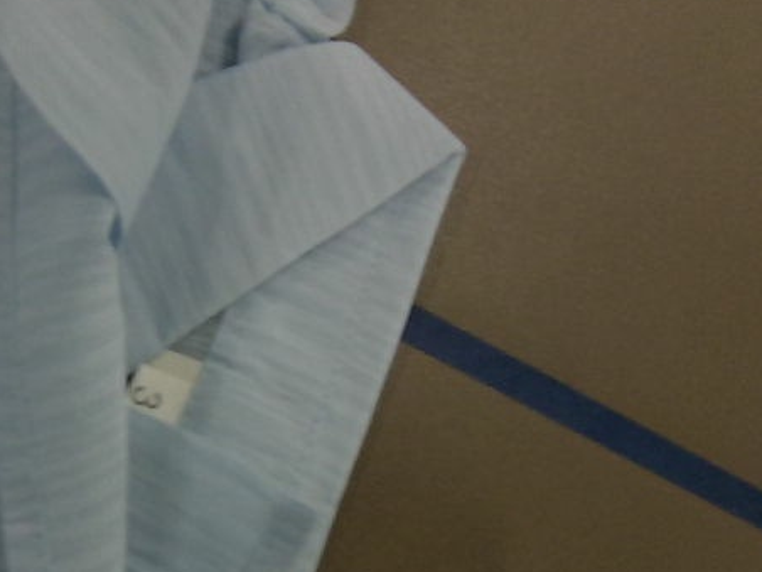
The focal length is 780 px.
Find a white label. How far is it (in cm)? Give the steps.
Position in the image: (160, 385)
Edges: (148, 414), (176, 353)
Span in the image = √((176 - 148)² + (414 - 353)²) = 67 px
Real span ≈ 1.4 cm
Depth = focal length × real span / span in the image = 780 × 1.4 / 67 = 16.3 cm
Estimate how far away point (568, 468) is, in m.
0.19
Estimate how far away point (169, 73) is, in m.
0.17
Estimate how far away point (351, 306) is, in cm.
17.7
